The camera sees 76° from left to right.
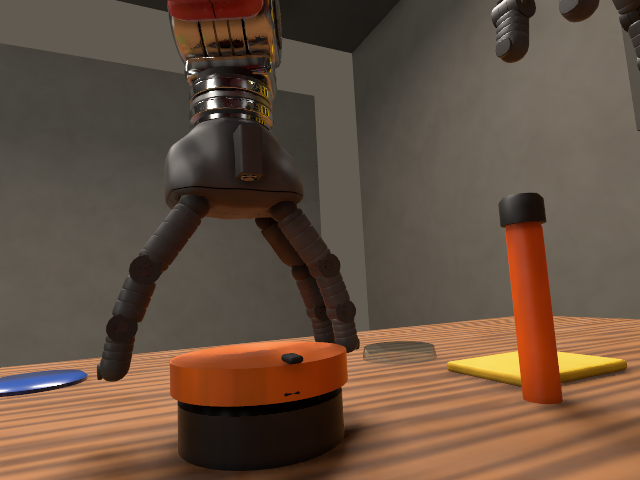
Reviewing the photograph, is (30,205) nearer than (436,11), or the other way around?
(436,11)

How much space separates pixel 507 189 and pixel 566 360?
11.903 feet

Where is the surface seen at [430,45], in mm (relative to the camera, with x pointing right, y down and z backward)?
(1239, -2181, -4631)

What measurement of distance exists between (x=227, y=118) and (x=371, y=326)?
18.514ft

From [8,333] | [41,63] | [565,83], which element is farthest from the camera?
[41,63]

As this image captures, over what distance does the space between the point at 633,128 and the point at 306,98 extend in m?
5.789

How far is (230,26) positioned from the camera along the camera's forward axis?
28.1cm

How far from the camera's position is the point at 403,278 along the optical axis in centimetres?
505.6

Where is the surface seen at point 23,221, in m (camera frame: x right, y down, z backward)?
(-4.021, -0.251, -5.600)

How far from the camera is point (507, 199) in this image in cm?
31.4

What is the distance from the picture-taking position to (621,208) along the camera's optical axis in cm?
282.4

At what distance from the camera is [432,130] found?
4.591 meters

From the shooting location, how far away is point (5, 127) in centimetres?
565.6

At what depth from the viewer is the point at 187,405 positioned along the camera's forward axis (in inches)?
8.95

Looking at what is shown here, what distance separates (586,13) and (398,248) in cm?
504.5

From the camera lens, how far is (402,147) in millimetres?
5093

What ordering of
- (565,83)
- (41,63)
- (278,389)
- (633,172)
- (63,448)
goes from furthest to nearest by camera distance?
1. (41,63)
2. (565,83)
3. (633,172)
4. (63,448)
5. (278,389)

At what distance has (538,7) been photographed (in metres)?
3.408

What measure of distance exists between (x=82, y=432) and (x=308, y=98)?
26.052 feet

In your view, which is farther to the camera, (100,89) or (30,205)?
(100,89)

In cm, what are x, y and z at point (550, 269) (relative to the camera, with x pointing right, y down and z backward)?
(184.0, 23.5, -329.6)

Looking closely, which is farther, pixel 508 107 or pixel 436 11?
pixel 436 11

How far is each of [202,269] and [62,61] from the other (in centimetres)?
366.5
